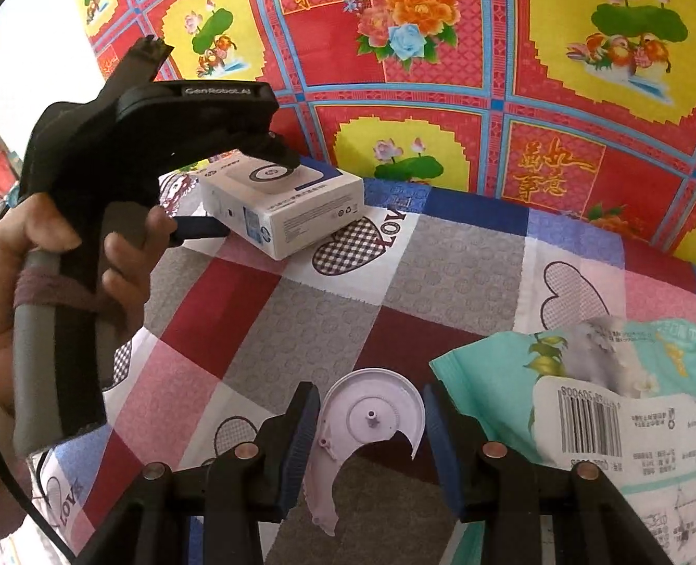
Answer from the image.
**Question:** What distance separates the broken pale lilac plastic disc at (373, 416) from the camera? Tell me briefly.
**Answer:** That's 11.7 centimetres.

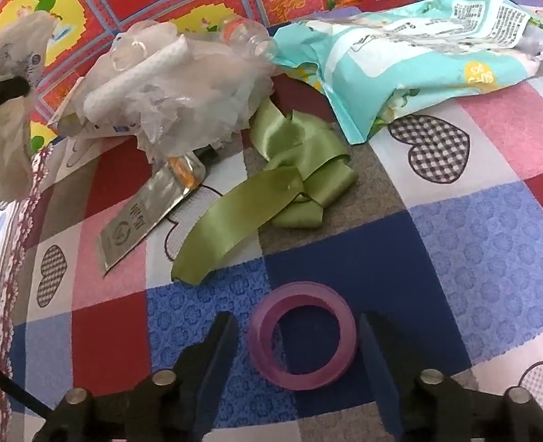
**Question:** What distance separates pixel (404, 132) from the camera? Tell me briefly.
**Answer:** That's 16.4 centimetres.

